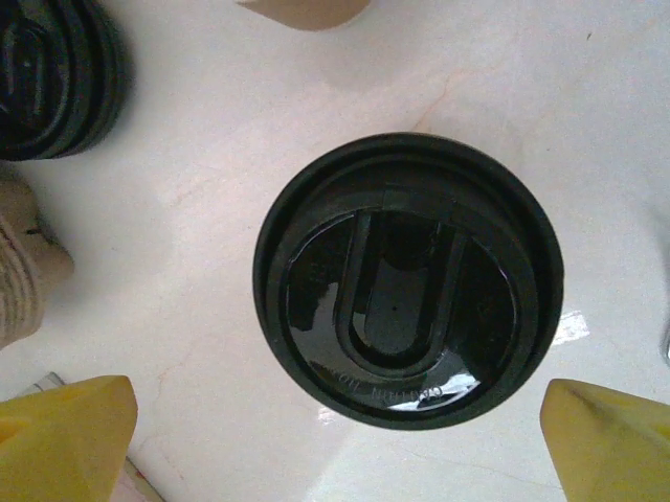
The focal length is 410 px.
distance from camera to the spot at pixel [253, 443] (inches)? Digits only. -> 10.2
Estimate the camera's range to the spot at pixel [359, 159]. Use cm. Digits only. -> 11.5
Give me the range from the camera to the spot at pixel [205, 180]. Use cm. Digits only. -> 22.0
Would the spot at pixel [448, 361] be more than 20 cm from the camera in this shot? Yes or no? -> no
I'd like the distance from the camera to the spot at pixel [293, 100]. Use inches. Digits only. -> 7.9
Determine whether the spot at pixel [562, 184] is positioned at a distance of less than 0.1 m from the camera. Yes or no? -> no
